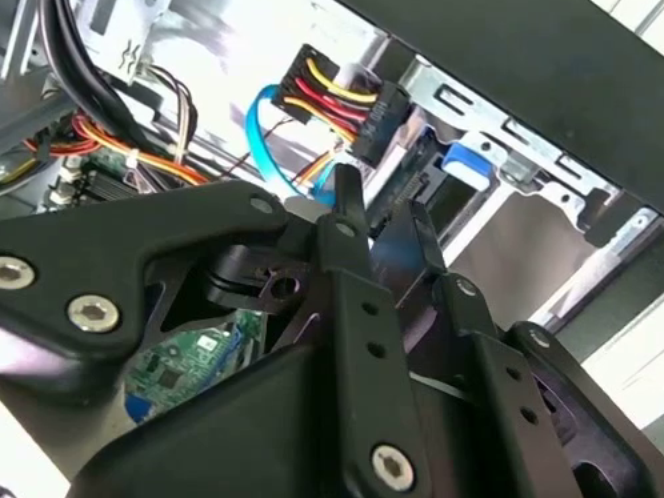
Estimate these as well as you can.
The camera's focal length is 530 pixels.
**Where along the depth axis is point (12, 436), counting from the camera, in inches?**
Its depth is about 2.6 in.

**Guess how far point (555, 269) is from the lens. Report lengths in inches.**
Roughly 8.5 in.

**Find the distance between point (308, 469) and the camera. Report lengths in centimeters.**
Its depth is about 6.7 cm.

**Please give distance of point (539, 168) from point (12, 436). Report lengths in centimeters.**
Around 16.7 cm, point to point.

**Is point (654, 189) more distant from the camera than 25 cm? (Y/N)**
N.

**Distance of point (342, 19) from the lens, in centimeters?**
It's 14.8 cm away.

